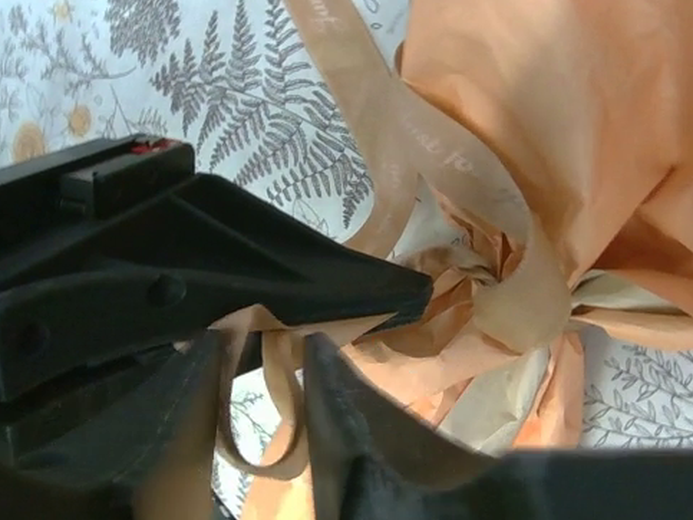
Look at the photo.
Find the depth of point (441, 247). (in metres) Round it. 0.22
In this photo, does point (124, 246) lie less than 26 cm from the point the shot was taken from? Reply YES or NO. YES
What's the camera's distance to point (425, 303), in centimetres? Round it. 19
